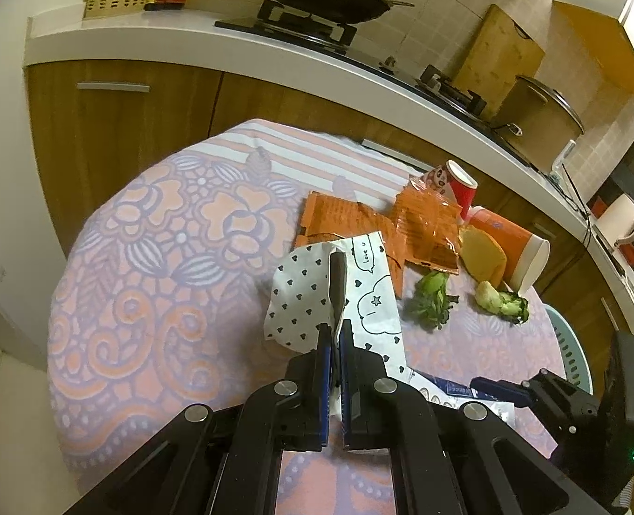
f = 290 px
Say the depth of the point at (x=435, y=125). It's about 379 millimetres away.
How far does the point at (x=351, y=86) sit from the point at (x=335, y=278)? Roughly 322 millimetres.
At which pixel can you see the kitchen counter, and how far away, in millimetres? (x=196, y=40), 265 millimetres
